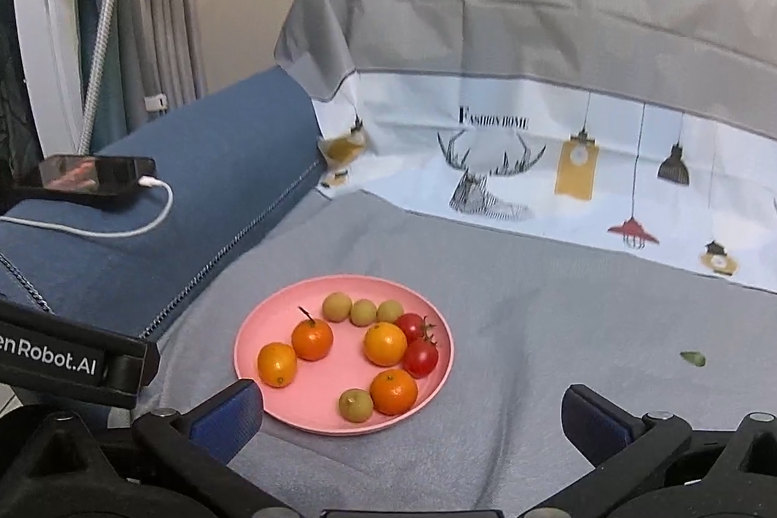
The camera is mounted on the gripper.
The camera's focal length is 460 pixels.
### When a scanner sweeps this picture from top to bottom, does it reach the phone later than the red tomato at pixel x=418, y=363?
no

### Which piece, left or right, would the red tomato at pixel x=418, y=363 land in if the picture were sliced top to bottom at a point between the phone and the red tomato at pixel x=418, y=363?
right

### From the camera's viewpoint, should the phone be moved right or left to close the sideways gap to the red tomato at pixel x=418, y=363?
right

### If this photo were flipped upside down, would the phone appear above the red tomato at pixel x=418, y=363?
no

